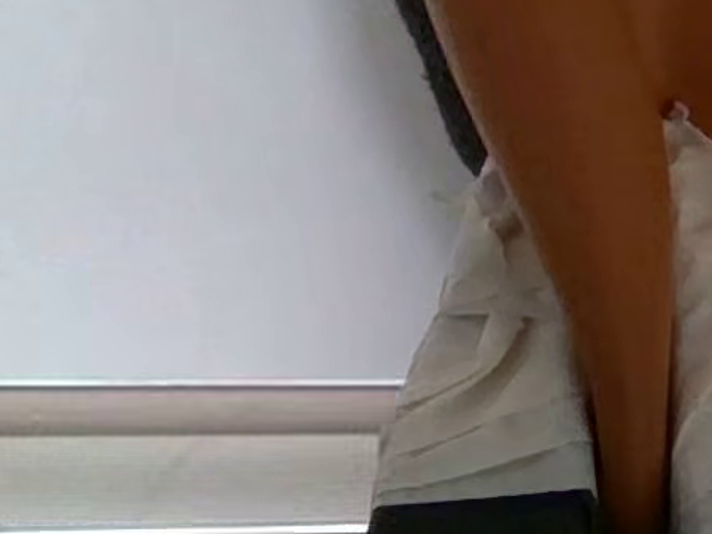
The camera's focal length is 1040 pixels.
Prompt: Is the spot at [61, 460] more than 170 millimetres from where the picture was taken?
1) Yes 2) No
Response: 1

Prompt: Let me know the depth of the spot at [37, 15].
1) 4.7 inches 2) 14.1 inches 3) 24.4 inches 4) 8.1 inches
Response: 4

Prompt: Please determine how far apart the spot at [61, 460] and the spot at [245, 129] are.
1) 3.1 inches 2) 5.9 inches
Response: 1

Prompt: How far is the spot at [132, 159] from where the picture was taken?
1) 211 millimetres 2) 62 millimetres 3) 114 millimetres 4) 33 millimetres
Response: 1

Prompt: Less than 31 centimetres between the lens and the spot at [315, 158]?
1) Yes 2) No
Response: 1

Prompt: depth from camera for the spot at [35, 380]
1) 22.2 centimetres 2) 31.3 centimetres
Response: 1

